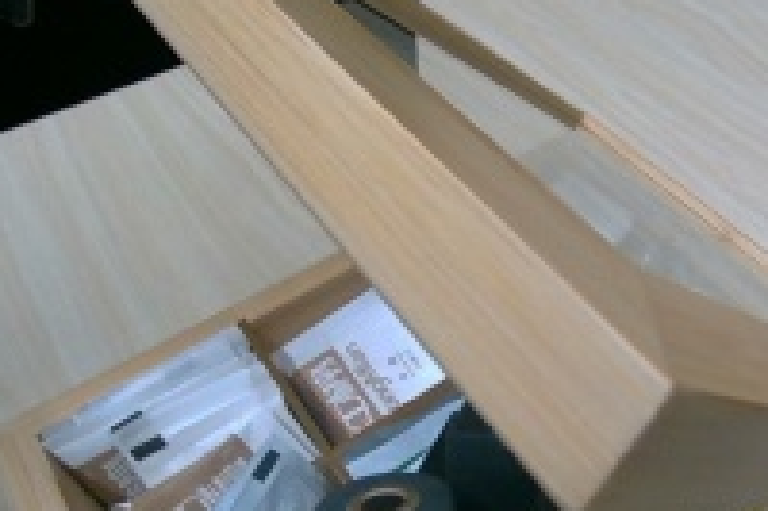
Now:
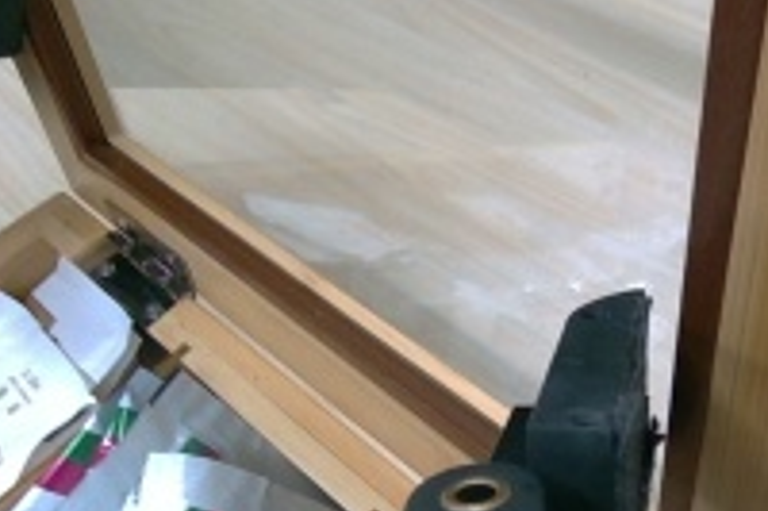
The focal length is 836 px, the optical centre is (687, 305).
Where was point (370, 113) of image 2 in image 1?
[688, 122]
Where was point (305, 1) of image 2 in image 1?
[634, 30]
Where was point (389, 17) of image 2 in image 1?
[699, 56]
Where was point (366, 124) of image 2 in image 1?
[686, 130]
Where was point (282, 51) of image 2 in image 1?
[618, 64]
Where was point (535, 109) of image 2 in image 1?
out of view
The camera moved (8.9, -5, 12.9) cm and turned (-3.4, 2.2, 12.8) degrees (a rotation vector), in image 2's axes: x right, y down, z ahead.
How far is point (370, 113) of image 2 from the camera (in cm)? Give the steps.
Same point in image 1: (688, 122)
Lens distortion: small
Without the rotation = (688, 122) rotated by (3.4, -2.2, -12.8) degrees = (609, 77)
Shift in x = 609 - 370 = 239 px
Pixels from centre = 609 - 687 = -78 px
Depth = (focal length * move right - pixels from centre * move ahead) / shift = (836 * 8.9 - (-78) * 12.9) / 239 = (7440.4 - (-1006.2)) / 239 = 8446.6 / 239 = 35.3 cm
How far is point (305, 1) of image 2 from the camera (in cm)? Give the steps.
Same point in image 1: (634, 30)
Lens distortion: small
Without the rotation = (634, 30) rotated by (3.4, -2.2, -12.8) degrees = (534, -4)
Shift in x = 534 - 305 = 229 px
Pixels from centre = 534 - 687 = -153 px
Depth = (focal length * move right - pixels from centre * move ahead) / shift = (836 * 8.9 - (-153) * 12.9) / 229 = (7440.4 - (-1973.7)) / 229 = 9414.1 / 229 = 41.1 cm
